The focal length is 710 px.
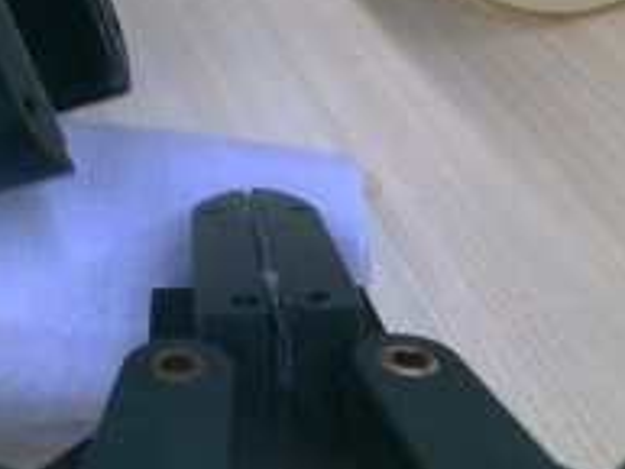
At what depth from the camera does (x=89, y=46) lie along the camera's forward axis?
11.0 cm

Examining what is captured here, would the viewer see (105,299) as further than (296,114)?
No

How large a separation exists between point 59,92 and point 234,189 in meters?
0.040

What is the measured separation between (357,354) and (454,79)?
0.107 metres

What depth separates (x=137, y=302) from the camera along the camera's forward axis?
8.9cm

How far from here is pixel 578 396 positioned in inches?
4.98

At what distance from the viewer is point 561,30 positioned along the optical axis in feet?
0.572

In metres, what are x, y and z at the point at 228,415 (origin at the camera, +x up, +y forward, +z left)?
(-0.015, 0.059, 0.007)

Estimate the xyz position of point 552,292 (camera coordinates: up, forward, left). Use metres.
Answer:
(-0.010, 0.137, -0.042)

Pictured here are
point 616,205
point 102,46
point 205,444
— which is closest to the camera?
point 205,444

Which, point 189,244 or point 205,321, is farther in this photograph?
point 189,244

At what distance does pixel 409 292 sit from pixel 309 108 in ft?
0.152

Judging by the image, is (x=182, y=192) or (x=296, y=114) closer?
(x=182, y=192)

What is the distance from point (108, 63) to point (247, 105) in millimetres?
44

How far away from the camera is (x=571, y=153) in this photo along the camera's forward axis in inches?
6.09

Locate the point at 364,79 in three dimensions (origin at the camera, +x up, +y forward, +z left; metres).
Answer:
(0.034, 0.159, -0.011)

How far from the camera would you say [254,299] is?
0.073 meters

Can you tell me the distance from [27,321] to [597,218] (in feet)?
0.358

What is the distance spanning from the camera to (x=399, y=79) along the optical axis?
0.526 feet

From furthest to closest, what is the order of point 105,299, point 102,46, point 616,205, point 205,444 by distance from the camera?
point 616,205 → point 102,46 → point 105,299 → point 205,444

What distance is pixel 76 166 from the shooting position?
99 mm

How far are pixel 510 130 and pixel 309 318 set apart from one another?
0.099 metres

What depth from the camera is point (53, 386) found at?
0.086 m
